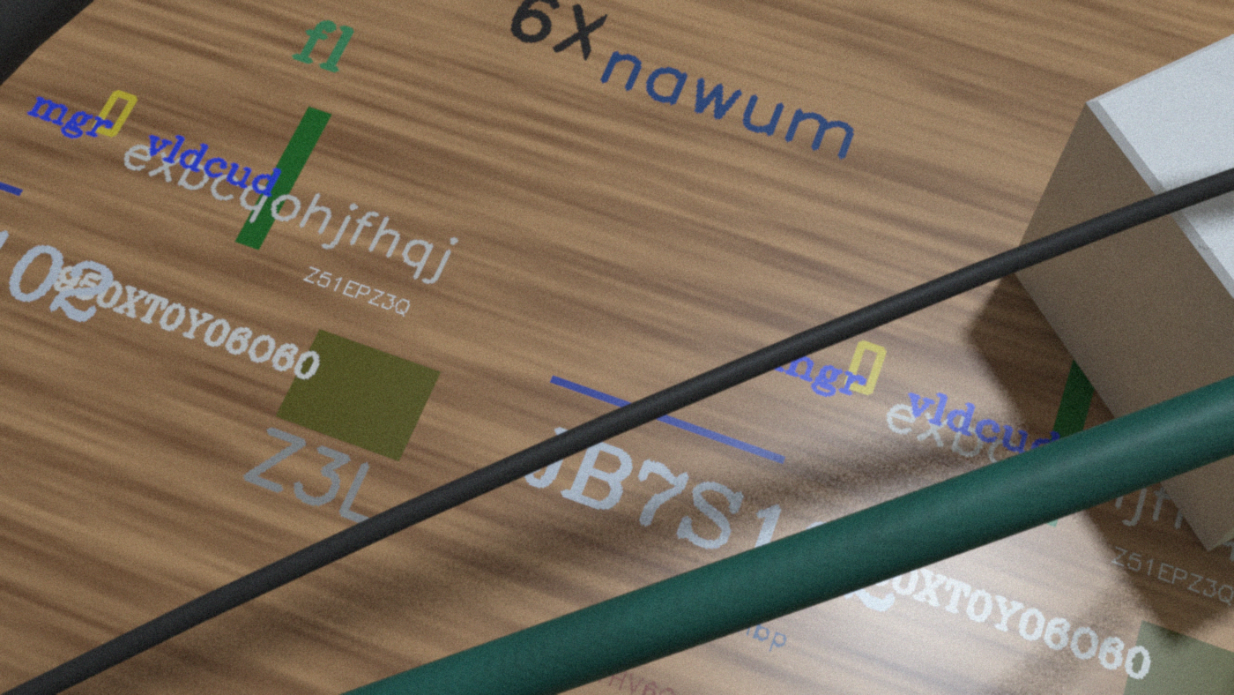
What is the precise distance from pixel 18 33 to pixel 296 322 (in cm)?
24.8

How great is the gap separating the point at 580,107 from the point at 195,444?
0.17 m

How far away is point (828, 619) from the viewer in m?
0.48

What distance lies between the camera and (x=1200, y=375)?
444 millimetres

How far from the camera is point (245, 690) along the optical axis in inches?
18.40

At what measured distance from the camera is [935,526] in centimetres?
22.6

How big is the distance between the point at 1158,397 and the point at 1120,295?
33 mm

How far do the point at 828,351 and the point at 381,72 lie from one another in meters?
0.18

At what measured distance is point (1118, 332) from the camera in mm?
475

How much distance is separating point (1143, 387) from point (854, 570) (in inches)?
10.94

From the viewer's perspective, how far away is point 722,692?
1.532ft

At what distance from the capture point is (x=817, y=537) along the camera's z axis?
9.02 inches

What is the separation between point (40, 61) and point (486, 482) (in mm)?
385

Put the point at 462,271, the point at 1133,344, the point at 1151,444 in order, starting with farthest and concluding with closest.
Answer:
1. the point at 462,271
2. the point at 1133,344
3. the point at 1151,444

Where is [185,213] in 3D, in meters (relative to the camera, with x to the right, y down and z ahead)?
(-0.142, -0.044, 0.534)

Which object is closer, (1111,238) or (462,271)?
(1111,238)

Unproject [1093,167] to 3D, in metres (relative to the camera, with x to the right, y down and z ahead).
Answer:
(0.132, -0.050, 0.449)

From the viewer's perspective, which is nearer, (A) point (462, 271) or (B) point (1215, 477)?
(B) point (1215, 477)

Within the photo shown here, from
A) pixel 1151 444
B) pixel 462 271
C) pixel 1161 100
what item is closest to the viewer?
pixel 1151 444

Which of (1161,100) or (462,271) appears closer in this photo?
(1161,100)

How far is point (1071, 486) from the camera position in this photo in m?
0.23

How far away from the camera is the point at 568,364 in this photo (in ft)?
1.68

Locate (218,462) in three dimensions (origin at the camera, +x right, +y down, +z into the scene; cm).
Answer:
(-12.2, 3.5, 49.7)
